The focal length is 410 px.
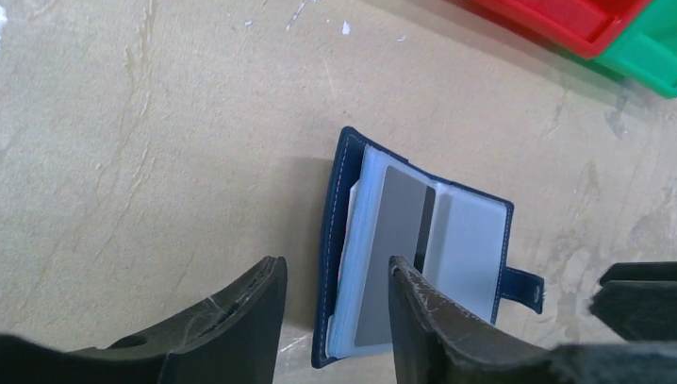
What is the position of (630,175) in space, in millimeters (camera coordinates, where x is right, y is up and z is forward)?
(264, 15, 351)

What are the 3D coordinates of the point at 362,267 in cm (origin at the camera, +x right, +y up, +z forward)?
(1.1, -3.4, 18.2)

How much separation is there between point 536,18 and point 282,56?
0.524 feet

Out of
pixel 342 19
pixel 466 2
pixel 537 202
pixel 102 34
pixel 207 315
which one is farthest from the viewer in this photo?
pixel 537 202

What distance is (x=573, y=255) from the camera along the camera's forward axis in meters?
0.310

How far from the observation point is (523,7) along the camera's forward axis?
0.237 m

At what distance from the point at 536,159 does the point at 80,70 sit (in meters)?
0.279

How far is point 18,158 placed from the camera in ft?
0.501

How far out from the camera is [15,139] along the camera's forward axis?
0.152 meters

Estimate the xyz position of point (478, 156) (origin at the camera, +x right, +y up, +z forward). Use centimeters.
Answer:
(9.2, 2.4, 26.3)

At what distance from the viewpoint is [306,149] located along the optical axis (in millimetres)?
206

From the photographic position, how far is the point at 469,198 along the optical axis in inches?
9.57

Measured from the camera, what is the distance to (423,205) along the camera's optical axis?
22.0cm

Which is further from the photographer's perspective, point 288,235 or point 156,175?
point 288,235

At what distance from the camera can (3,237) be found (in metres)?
0.150

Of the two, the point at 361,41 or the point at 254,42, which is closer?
the point at 254,42

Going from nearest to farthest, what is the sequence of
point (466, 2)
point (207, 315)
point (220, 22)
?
point (207, 315) → point (220, 22) → point (466, 2)

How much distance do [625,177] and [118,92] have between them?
15.39 inches

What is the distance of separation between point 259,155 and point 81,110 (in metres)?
0.072

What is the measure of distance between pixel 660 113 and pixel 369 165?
1.203 feet

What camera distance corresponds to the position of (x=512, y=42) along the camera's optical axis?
0.921 feet

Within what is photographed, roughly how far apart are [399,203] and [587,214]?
0.210 meters

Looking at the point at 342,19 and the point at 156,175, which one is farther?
the point at 342,19
